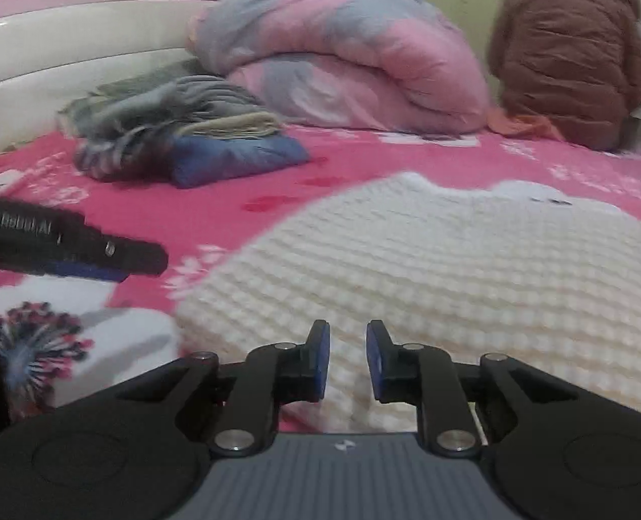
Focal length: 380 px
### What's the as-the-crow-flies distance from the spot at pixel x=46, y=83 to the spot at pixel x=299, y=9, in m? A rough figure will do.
A straight line from the spot at pixel x=46, y=83 to the spot at pixel x=299, y=9 would be 0.77 m long.

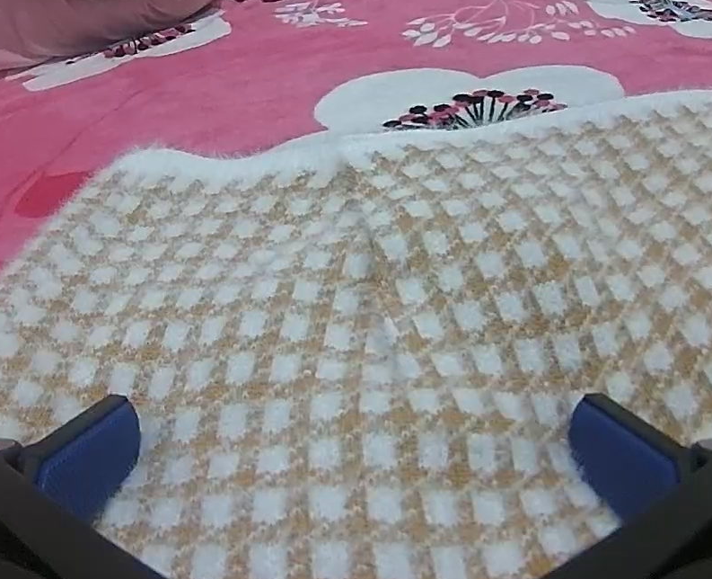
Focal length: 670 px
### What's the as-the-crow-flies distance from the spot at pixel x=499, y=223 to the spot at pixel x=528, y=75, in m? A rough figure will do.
A straight line from the spot at pixel x=499, y=223 to the spot at pixel x=528, y=75 would be 0.29 m long.

